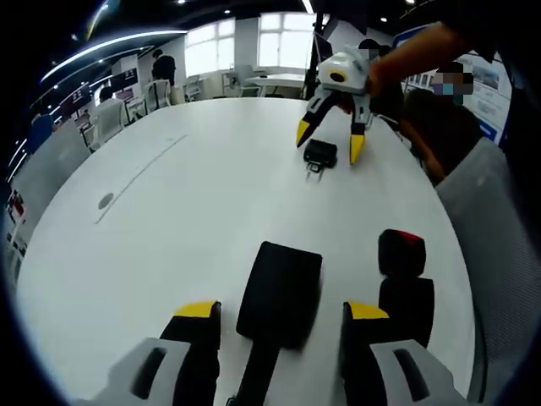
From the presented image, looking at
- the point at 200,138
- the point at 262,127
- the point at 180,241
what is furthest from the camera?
the point at 262,127

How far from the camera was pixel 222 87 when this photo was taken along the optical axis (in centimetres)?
337.4

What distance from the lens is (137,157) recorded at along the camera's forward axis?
310mm

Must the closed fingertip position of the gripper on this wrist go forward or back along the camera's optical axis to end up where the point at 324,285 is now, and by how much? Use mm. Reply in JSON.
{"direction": "forward", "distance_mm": 32}

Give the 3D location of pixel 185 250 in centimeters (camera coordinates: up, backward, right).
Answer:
(-3.4, -16.5, -9.8)

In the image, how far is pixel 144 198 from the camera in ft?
0.71

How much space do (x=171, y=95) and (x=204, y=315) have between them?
3444 mm

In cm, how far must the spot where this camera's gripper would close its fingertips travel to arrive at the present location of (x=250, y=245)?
7.3

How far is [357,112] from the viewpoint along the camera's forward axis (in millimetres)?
239

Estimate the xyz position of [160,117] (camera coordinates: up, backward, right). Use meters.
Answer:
(0.431, -0.553, -0.517)

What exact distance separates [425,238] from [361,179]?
13.4 centimetres

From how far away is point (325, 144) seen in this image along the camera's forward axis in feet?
0.87

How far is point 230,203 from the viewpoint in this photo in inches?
8.31

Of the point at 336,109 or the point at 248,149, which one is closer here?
the point at 248,149

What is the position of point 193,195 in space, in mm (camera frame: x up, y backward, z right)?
(30, -219, -115)

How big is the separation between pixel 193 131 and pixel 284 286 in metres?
0.44

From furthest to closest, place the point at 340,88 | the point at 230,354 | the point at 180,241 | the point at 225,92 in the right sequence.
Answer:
the point at 225,92 → the point at 340,88 → the point at 180,241 → the point at 230,354

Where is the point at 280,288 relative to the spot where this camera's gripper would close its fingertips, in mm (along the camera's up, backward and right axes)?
(10, -1, -3)

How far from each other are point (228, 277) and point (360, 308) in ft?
0.37

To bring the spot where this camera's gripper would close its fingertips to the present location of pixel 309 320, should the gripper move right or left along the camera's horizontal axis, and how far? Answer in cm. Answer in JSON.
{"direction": "right", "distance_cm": 2.0}

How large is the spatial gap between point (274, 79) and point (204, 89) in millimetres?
2989

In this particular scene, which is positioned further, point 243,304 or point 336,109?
point 336,109

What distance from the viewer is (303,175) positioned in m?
0.25

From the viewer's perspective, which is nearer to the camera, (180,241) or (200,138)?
(180,241)

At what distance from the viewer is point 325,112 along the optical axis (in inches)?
10.53

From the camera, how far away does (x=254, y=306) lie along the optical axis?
0.11 metres

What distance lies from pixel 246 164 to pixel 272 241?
0.487 feet
